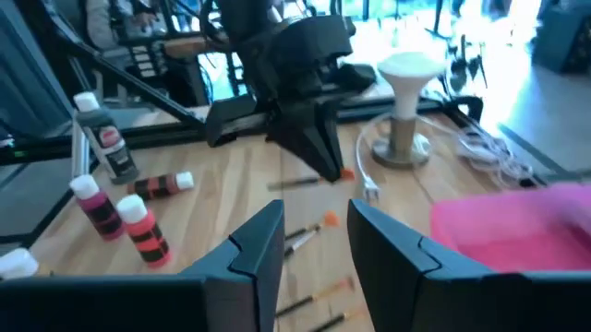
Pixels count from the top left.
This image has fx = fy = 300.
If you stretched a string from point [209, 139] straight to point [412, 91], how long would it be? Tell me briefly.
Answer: I get 31.0 centimeters.
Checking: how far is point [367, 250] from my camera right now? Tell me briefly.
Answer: The depth is 8.9 centimeters.
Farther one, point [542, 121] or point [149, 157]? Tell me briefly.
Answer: Point [542, 121].
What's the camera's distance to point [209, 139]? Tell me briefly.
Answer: Approximately 25.8 centimeters.
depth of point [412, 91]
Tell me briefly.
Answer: About 43.2 centimeters.
